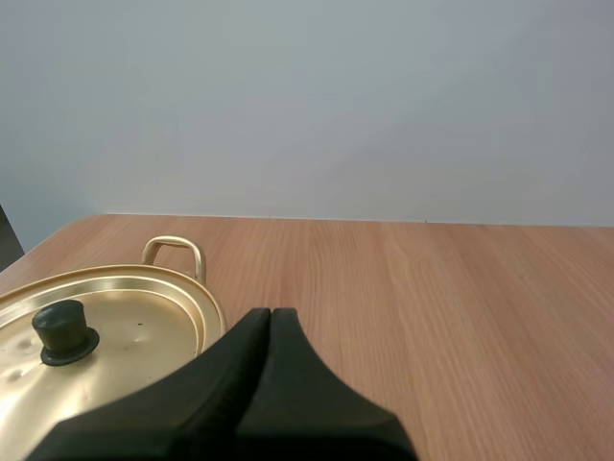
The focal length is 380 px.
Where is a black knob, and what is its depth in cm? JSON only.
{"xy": [60, 326], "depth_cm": 19.6}
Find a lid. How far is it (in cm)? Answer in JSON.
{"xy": [92, 335], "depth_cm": 21.4}
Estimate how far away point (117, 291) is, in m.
0.257
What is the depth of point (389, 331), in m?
0.319
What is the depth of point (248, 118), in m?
0.445
